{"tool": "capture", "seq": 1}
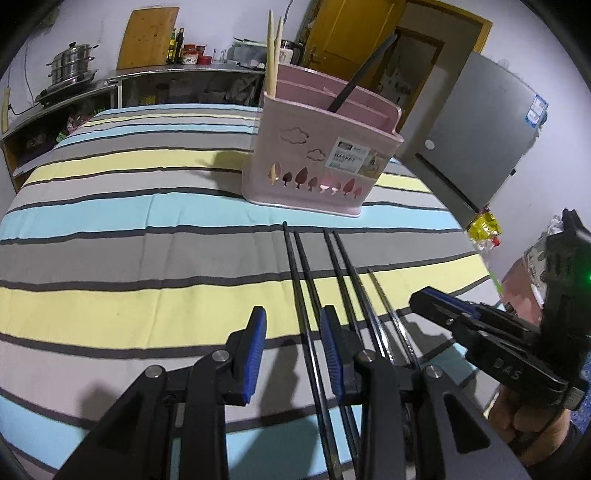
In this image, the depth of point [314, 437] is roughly 10.9 centimeters.
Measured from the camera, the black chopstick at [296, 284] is 18.0 centimeters away.
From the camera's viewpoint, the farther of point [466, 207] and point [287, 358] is point [466, 207].
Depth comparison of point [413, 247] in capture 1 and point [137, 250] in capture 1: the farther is point [413, 247] in capture 1.
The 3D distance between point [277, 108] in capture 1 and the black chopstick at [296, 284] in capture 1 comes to 14.5 centimeters.
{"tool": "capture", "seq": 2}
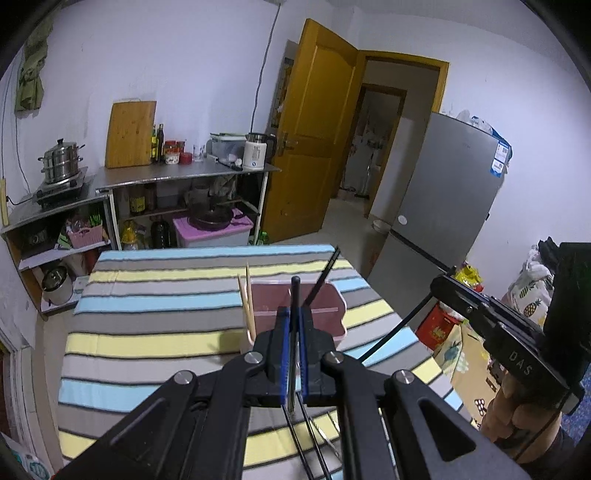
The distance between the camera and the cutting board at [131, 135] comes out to 101.5 centimeters.
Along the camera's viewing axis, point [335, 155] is 196.8 centimeters out.
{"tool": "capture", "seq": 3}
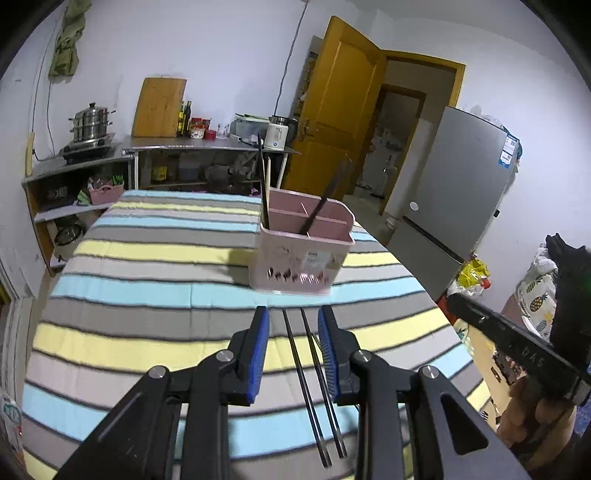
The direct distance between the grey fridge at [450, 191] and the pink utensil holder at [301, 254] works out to 112.8 centimeters.
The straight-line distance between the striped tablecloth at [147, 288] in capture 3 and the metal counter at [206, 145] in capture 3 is 111.8 centimeters.
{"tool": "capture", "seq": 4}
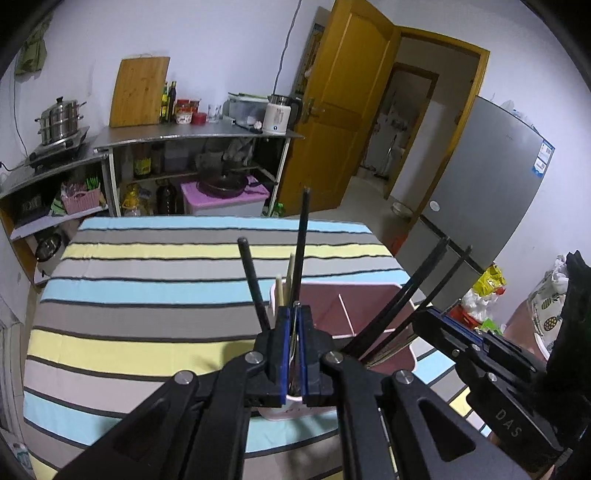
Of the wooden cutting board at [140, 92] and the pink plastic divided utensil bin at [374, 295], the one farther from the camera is the wooden cutting board.
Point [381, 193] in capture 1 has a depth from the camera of 32.6 centimeters.
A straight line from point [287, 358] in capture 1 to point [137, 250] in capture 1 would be 14.2 centimeters long.
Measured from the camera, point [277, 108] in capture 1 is 15.8 centimeters away.
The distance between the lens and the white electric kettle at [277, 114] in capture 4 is 109.7 centimeters.
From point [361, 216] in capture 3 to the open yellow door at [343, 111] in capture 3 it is 151.3 centimeters.
